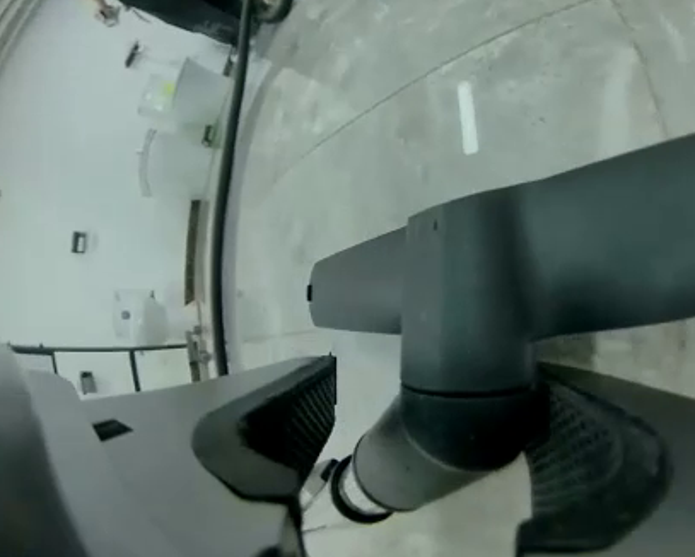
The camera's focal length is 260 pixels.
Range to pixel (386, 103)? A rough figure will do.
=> 16 cm
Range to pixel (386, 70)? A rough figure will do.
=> 16 cm
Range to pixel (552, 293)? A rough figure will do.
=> 7 cm
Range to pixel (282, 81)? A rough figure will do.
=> 40 cm
